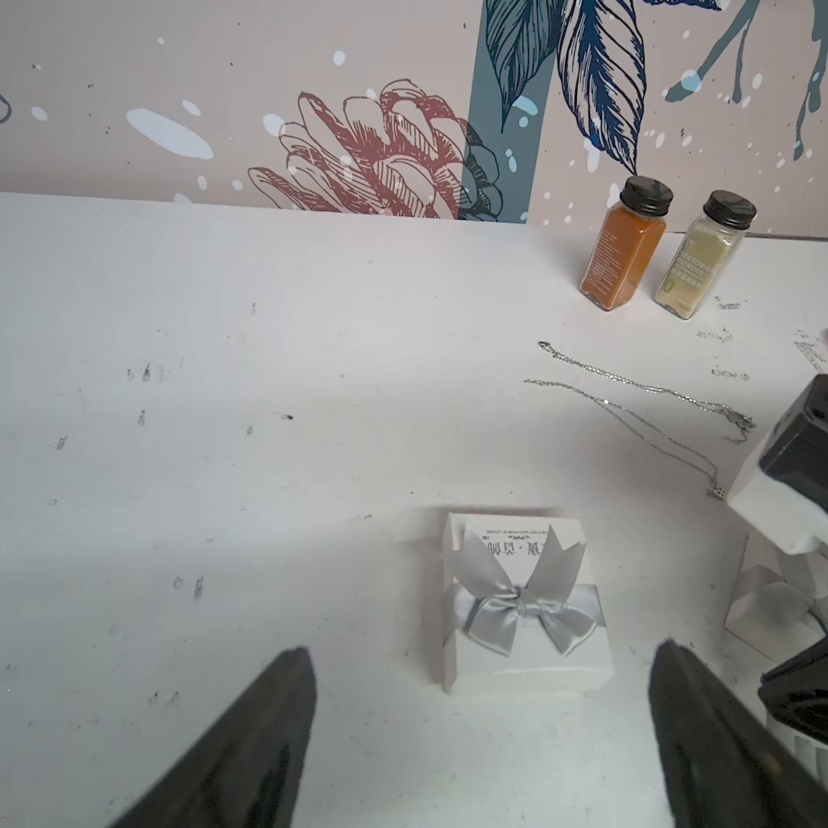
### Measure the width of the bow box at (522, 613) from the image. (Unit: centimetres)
I'd put it at 7.7 centimetres.

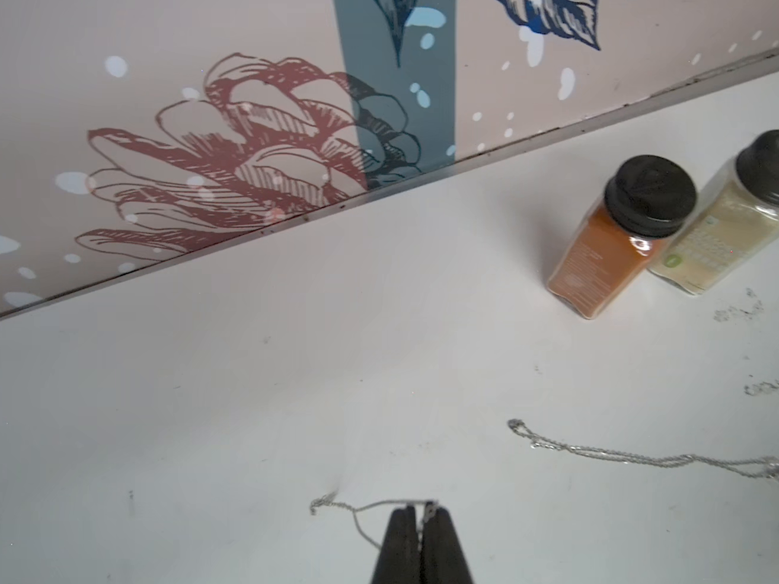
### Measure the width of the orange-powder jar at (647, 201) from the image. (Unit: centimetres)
I'd put it at 4.0 centimetres.

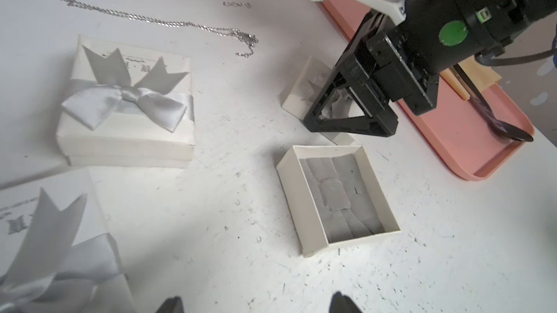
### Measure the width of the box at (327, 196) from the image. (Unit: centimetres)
I'd put it at 7.7 centimetres.

